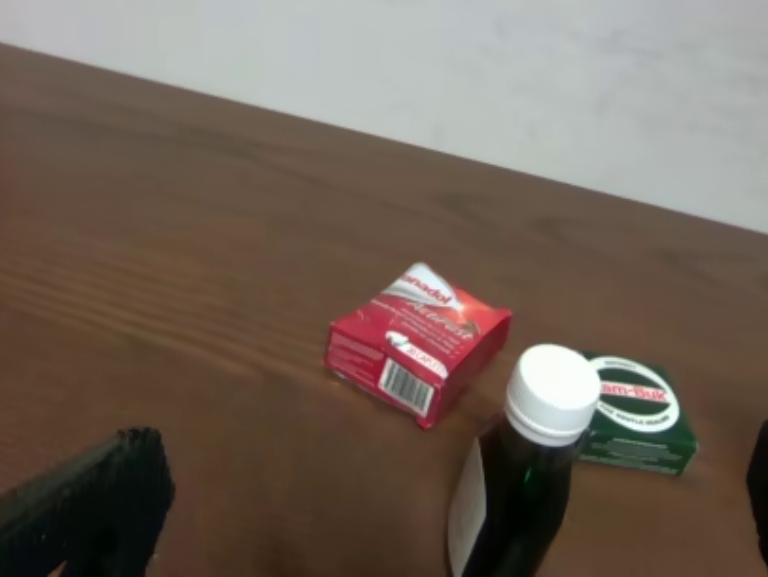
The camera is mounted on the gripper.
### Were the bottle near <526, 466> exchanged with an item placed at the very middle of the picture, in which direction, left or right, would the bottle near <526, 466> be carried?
left

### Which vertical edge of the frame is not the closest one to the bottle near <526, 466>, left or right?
left

